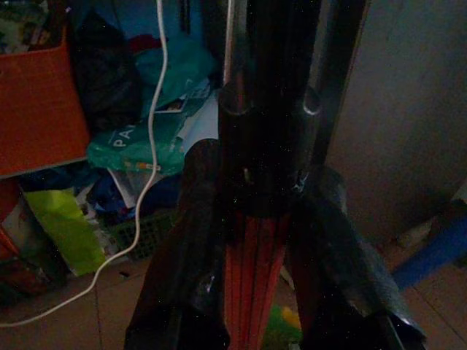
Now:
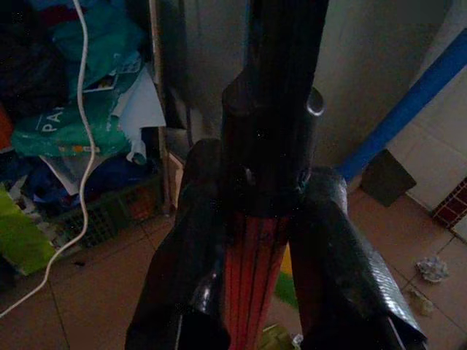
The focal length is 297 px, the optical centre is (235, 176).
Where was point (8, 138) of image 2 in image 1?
[84, 149]
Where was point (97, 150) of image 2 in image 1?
[158, 168]
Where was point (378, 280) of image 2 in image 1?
on the gripper
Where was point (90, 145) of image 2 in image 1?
[153, 163]
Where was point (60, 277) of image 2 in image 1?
[105, 284]
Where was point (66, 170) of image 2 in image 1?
[128, 183]
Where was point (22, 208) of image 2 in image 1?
[84, 214]
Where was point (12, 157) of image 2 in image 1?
[84, 166]
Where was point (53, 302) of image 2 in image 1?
[96, 308]
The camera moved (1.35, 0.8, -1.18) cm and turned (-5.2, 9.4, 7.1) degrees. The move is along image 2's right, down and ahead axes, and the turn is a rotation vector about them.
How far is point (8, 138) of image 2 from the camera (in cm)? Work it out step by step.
Match in image 1: (84, 149)
Lens distortion: small
With the camera's turn undone = (84, 149) rotated by (5.2, -9.4, -7.1) degrees = (10, 142)
Shift in y = 142 - 138 = 4 px, too small to triangulate
Depth ~ 52.2 cm
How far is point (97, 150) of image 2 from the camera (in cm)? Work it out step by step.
Match in image 1: (158, 168)
Lens distortion: small
With the camera's turn undone = (158, 168) rotated by (5.2, -9.4, -7.1) degrees = (101, 153)
Shift in x = 101 - 97 = 4 px, too small to triangulate
Depth ~ 55.9 cm
